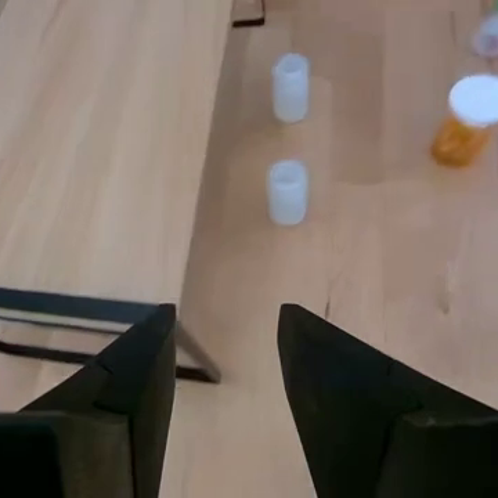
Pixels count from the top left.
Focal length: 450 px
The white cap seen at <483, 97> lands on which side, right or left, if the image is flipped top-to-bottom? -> Right
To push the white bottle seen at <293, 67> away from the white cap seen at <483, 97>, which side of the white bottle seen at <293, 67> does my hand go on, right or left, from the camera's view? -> Right
